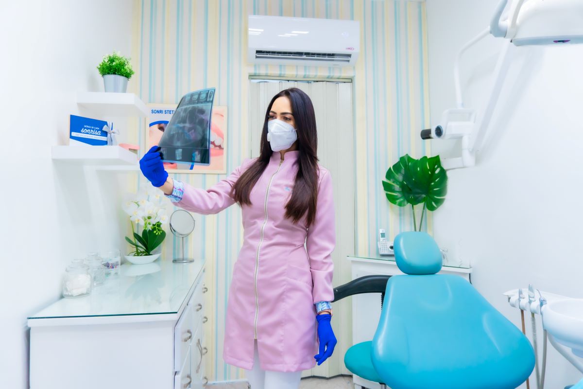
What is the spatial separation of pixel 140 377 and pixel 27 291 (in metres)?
0.48

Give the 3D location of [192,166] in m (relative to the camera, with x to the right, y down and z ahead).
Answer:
(-0.36, -0.10, 1.27)

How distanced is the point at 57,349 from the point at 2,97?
2.70ft

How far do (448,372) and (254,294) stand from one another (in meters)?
0.80

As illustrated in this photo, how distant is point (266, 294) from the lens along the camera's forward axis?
120 cm

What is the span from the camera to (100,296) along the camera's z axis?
140 cm

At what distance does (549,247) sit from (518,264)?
0.76ft

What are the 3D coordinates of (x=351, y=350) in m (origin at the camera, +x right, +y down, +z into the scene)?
(0.34, 0.89, 2.01)

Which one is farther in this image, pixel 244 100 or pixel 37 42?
pixel 244 100

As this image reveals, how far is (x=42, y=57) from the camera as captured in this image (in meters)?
1.32

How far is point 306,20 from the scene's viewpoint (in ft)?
8.55

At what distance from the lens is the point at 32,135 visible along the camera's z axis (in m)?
1.25

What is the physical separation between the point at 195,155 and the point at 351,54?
1869 mm

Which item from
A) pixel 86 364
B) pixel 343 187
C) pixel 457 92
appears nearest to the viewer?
pixel 86 364

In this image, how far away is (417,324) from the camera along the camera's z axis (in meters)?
1.46

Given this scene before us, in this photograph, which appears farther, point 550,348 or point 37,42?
point 550,348

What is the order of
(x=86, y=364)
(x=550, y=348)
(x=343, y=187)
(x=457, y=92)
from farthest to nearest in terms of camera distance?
1. (x=343, y=187)
2. (x=457, y=92)
3. (x=550, y=348)
4. (x=86, y=364)

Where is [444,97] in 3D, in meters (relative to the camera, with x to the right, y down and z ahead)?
(1.16, -0.73, 2.66)

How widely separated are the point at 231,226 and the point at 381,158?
4.22 feet

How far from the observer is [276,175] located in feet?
4.35

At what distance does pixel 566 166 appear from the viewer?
1.61 metres

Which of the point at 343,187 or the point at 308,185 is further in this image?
the point at 343,187

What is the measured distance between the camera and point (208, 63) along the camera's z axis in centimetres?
265
